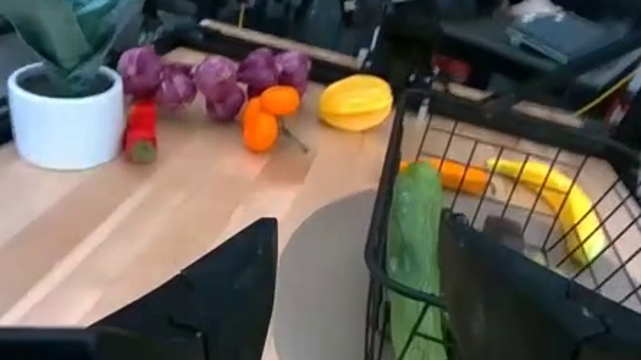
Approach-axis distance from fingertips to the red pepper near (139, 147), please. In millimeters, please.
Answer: 342 mm
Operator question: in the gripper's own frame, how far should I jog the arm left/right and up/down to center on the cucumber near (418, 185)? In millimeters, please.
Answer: 60 mm to the right, 74 mm down
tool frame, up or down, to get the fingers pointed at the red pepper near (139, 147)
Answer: down
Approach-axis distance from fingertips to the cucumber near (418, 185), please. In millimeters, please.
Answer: 210 mm
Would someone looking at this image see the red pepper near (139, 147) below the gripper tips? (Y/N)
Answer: N
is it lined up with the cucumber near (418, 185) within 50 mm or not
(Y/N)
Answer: N
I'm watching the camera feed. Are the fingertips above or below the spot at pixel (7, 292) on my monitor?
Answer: above
